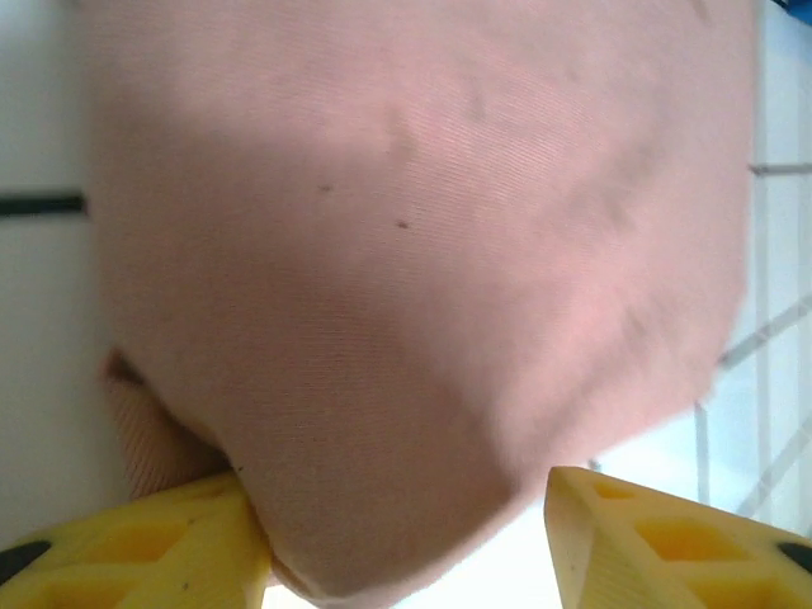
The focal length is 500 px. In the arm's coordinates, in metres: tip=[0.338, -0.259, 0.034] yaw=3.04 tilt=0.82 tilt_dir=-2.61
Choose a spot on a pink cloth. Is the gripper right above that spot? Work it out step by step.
Pink cloth: at (421, 241)
Spot straight below the gripper: (411, 490)
Error right in the image: about 0.008 m
Error up in the image: about 0.048 m
Image right, in the arm's axes = (cos(yaw), sin(yaw)) = (cos(3.04), sin(3.04)) = (-0.995, 0.101)
Image up, in the arm's axes = (-sin(yaw), cos(yaw)) = (-0.101, -0.995)
Move = error right * image right + error up * image up = 0.008 * (-0.995, 0.101) + 0.048 * (-0.101, -0.995) = (-0.013, -0.047) m
Goal = tip + move = (0.338, -0.259) + (-0.013, -0.047) = (0.325, -0.306) m
Distance to move = sqrt((-0.013)^2 + (-0.047)^2) = 0.049 m
Lined up (within 0.02 m)? 0.049 >= 0.02, so no
